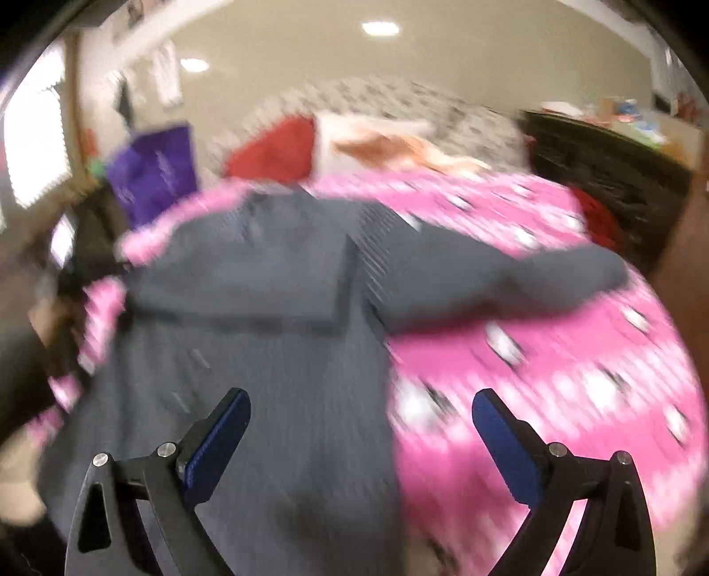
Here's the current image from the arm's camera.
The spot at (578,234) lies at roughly 0.409 m from the camera.
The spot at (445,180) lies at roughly 0.502 m from the camera.
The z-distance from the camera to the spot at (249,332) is 0.281 m.
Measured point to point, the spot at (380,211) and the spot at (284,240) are 0.147 m apart.
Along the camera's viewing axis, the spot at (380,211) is 0.375 m out.
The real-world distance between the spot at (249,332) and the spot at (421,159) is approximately 0.684 m.
